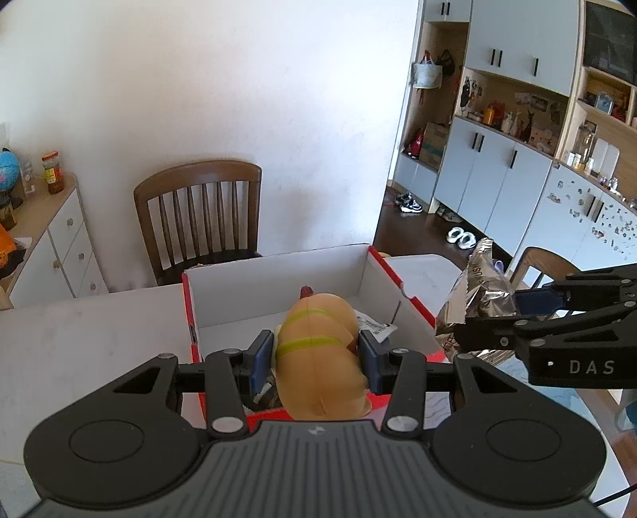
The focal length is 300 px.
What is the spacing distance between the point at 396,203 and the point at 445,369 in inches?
109.07

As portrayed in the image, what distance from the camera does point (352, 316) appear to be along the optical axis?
14.8 cm

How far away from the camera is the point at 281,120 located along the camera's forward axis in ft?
3.176

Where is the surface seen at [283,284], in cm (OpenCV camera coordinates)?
(-4.7, 2.7, 42.9)

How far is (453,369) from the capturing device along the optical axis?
0.293 ft

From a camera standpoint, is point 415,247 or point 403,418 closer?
point 403,418

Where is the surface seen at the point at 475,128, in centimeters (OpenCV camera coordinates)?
(128.0, -109.5, 194.1)

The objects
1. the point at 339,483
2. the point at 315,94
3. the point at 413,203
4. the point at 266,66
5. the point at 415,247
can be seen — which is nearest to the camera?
the point at 339,483

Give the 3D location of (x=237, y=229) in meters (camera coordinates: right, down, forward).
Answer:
(-0.299, -0.136, 1.106)

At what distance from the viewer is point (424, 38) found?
2132 millimetres

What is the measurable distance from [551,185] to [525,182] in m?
0.219

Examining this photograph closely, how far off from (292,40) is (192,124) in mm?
444

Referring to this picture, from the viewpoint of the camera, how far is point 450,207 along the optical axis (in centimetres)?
240.9

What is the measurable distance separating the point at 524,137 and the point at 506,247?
35.53 inches

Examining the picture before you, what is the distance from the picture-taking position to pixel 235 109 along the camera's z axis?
0.884 meters

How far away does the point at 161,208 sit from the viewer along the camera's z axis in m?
0.892

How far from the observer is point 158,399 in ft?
0.213

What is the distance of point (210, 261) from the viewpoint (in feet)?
3.502

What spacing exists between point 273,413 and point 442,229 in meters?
2.572

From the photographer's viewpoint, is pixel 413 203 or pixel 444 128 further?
pixel 413 203

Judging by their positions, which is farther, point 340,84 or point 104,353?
point 340,84

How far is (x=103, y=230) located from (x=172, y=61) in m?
0.665

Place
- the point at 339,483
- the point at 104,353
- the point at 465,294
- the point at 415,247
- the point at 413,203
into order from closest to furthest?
the point at 339,483 < the point at 465,294 < the point at 104,353 < the point at 415,247 < the point at 413,203
